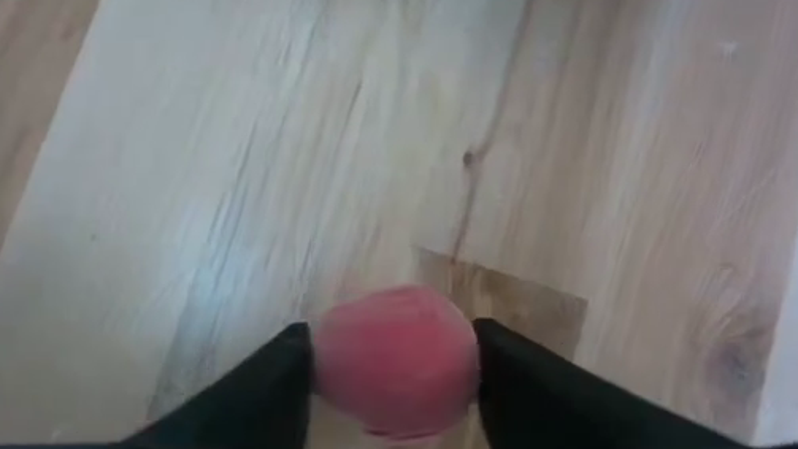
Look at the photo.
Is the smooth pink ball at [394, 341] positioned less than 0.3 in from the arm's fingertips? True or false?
false
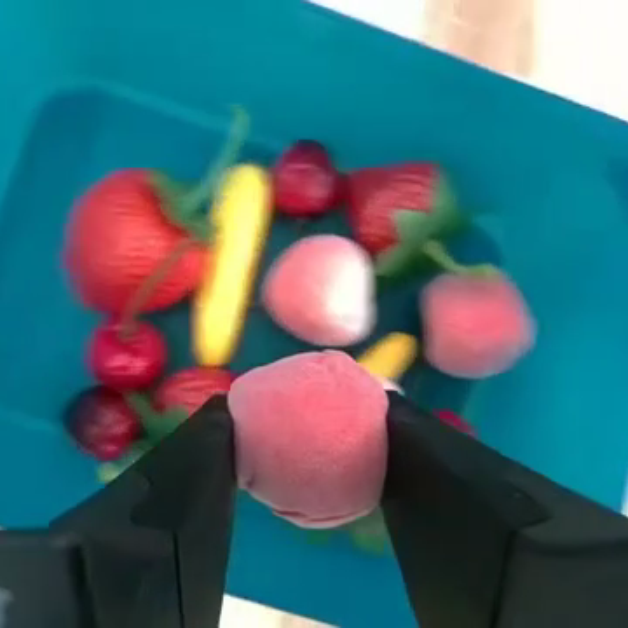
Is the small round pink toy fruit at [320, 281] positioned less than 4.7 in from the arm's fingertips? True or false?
true
